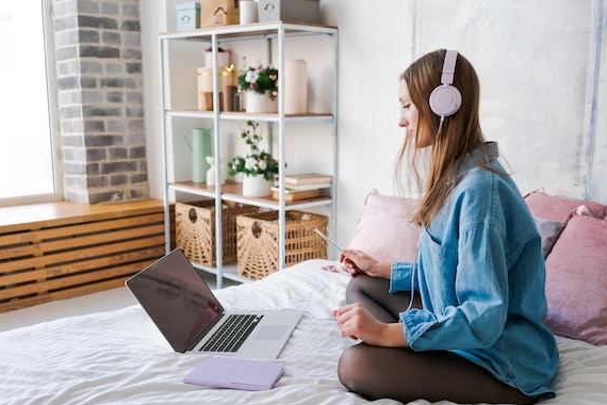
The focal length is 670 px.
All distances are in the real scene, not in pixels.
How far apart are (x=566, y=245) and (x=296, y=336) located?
2.83ft

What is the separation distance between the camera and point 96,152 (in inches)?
168

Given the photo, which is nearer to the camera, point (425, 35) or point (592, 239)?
point (592, 239)

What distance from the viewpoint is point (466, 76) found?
1.57 m

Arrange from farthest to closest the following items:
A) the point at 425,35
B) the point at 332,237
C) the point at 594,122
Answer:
the point at 332,237 > the point at 425,35 > the point at 594,122

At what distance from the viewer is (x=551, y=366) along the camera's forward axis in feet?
5.24

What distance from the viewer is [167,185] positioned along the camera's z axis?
4.16 m

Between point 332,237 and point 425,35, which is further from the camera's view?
point 332,237

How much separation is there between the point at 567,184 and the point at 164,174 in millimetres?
2435

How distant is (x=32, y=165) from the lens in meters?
4.38

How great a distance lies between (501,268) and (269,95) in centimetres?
234

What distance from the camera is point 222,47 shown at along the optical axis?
411 centimetres

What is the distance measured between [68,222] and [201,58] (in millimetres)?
1363

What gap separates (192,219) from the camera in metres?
4.16

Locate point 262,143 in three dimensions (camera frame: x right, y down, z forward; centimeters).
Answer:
(-25, -35, 403)

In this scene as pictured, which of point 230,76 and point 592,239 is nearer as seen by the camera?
point 592,239

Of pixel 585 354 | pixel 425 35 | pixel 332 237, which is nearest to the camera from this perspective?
pixel 585 354

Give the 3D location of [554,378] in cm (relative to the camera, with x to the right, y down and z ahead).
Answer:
(62, 43, 165)

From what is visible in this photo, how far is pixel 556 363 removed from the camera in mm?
1621

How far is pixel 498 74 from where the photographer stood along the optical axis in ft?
9.08

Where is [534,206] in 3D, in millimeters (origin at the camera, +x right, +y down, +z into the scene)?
(802, 13, 2333)

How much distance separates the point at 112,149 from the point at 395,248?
250 cm

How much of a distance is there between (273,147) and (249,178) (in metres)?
0.46
